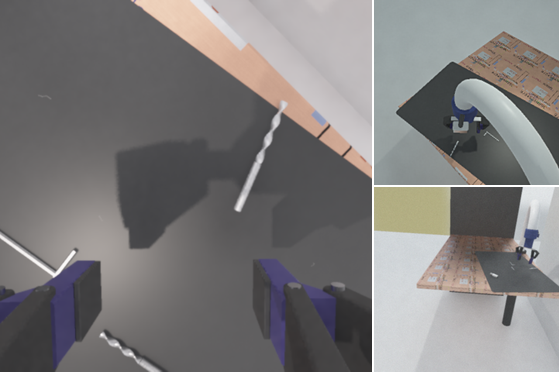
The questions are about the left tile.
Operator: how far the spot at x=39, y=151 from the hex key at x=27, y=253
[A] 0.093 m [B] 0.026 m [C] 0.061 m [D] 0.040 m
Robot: [C] 0.061 m
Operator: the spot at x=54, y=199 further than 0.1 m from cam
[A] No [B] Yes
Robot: [B] Yes
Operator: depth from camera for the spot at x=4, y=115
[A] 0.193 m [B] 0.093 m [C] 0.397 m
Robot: [A] 0.193 m
